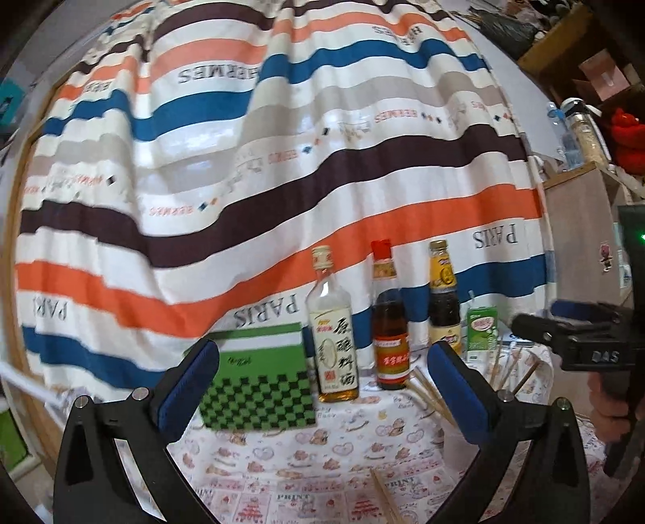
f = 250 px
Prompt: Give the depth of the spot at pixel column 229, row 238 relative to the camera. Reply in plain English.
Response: The camera is 13.8 inches from the spot at pixel column 229, row 238.

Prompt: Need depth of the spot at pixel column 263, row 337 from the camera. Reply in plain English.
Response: Somewhere near 16.4 inches.

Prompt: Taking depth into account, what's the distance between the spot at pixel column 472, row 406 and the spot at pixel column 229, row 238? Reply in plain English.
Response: Around 14.0 inches.

